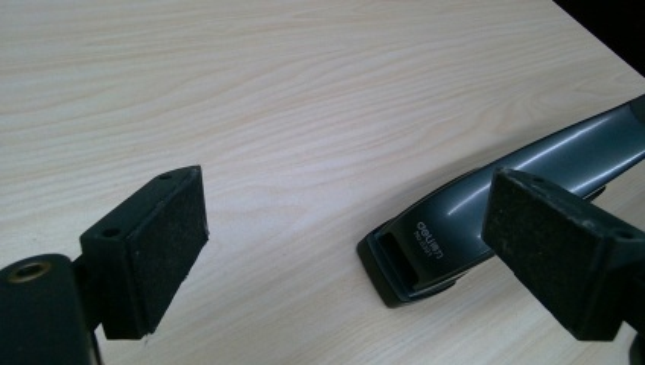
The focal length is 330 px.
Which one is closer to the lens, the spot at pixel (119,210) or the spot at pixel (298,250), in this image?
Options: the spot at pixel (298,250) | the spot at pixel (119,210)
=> the spot at pixel (119,210)
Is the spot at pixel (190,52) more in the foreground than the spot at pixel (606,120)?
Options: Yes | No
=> No
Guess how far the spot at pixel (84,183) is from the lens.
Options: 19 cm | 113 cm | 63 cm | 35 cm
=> 19 cm
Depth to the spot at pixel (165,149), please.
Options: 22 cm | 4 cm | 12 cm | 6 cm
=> 22 cm
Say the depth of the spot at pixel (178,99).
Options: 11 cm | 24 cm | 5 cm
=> 24 cm
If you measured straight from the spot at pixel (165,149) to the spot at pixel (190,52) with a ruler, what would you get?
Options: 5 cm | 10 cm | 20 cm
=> 10 cm
